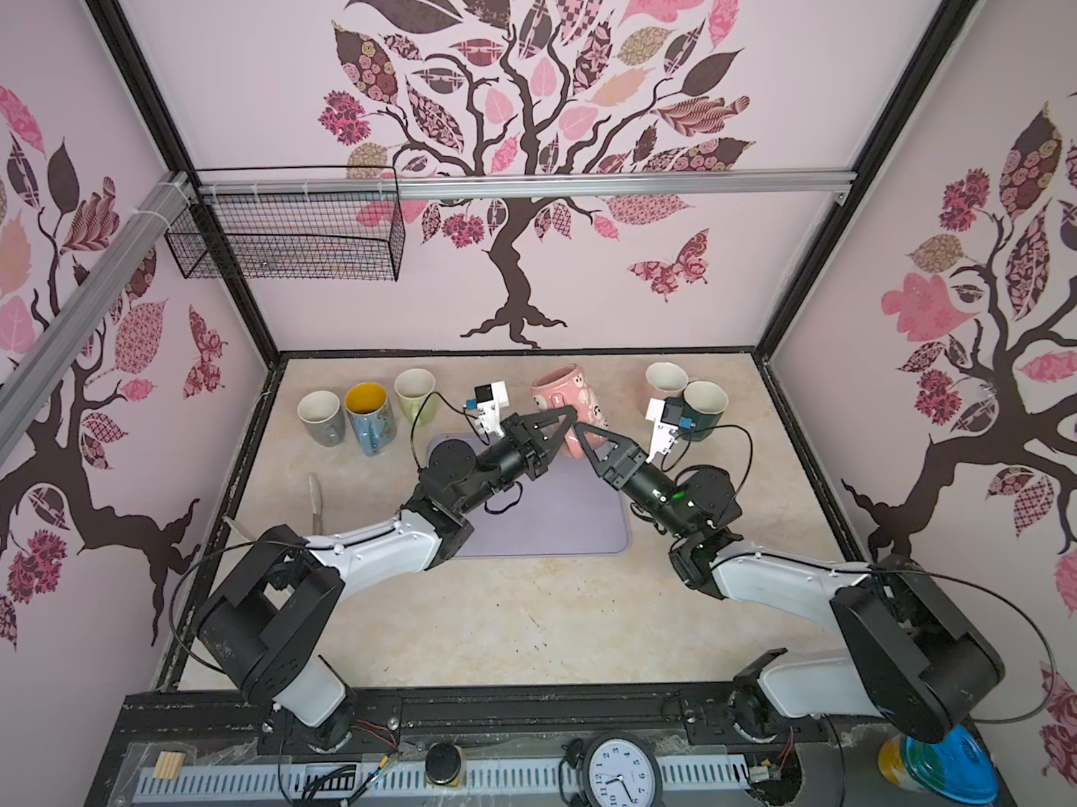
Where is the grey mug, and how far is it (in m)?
(320, 410), 1.028 m
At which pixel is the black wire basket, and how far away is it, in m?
(302, 224), 0.969 m
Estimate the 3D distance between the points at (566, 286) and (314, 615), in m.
0.89
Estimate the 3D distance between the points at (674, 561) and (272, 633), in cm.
48.2
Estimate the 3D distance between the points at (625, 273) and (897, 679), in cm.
86.8
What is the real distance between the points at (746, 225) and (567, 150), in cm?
40.9
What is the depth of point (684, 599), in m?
0.88
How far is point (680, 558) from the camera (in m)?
0.68
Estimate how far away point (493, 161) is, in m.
0.93
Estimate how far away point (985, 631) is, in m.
0.79
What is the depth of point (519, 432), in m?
0.68
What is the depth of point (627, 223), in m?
1.04
